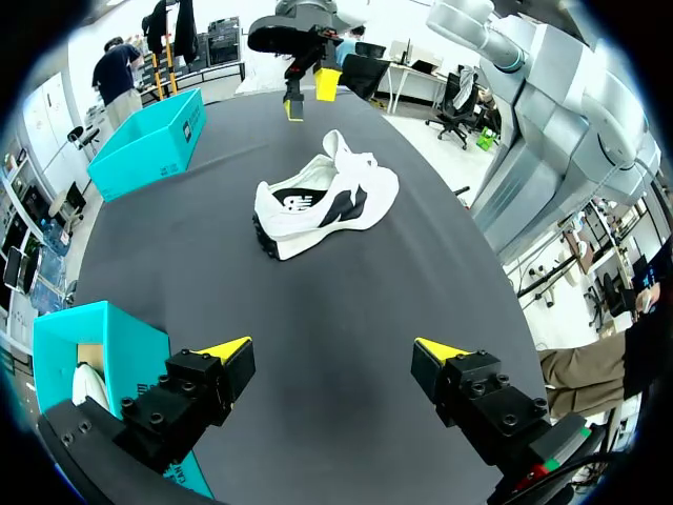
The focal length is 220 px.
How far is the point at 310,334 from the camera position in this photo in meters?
0.292

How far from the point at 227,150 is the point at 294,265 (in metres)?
0.398

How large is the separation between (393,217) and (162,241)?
1.506 ft

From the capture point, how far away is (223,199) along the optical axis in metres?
0.399

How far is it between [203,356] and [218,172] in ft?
1.642

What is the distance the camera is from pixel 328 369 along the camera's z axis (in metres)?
0.270

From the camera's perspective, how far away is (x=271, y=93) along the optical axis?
769mm

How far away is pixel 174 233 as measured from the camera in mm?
344

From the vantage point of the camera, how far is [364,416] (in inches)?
9.42

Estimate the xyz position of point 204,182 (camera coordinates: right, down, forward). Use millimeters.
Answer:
(-295, -171, 421)

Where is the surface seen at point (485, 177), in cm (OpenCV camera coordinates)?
(60.8, -32.6, 70.4)

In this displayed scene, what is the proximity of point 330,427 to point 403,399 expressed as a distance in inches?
4.22

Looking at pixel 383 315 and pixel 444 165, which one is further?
pixel 444 165

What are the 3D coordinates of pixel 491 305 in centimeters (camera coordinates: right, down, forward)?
(30.6, 9.3, 34.7)

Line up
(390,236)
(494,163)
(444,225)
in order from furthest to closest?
(494,163) → (444,225) → (390,236)

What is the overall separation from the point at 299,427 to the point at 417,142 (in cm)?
266.5

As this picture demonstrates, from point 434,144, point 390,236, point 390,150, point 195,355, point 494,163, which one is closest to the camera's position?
point 195,355

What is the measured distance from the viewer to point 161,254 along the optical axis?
319 mm

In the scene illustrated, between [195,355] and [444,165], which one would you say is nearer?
[195,355]

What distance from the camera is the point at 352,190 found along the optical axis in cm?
34.0

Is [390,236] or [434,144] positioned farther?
[434,144]

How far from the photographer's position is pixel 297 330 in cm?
29.2

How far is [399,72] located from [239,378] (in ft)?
12.723
